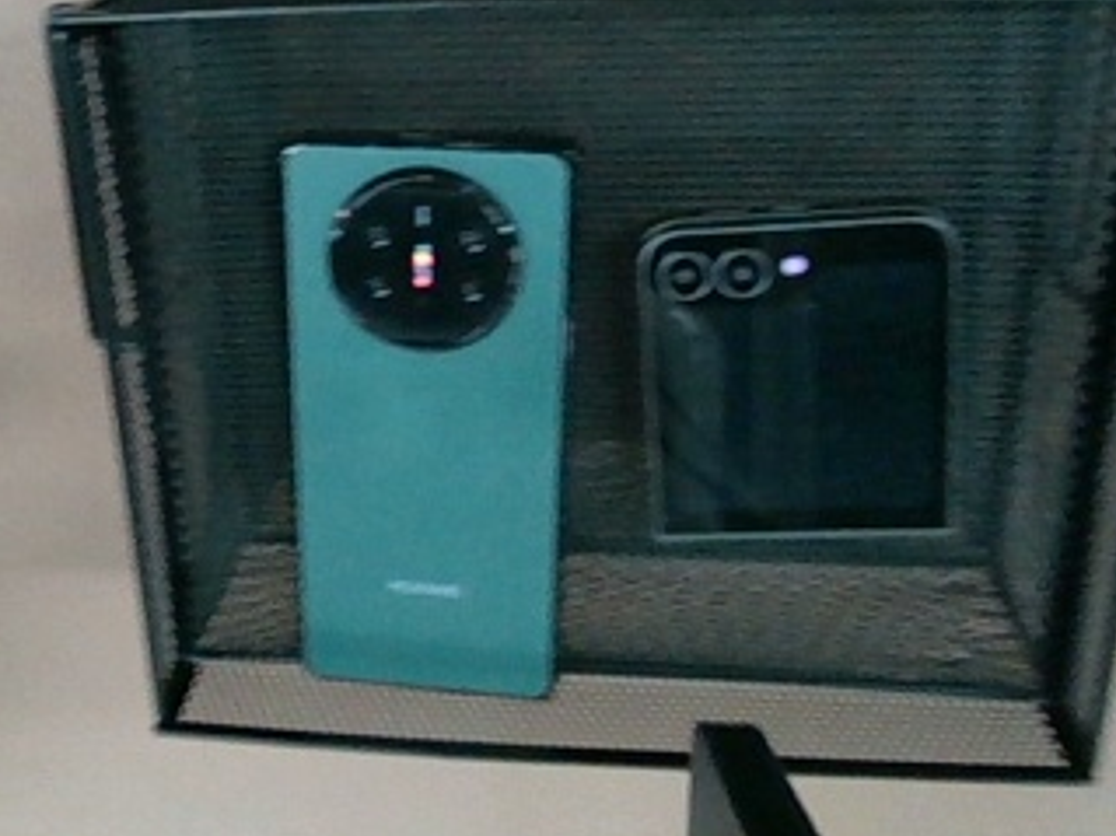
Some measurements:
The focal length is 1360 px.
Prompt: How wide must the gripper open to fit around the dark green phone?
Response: 6.9 centimetres.

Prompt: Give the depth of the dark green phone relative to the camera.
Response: 34.2 centimetres.

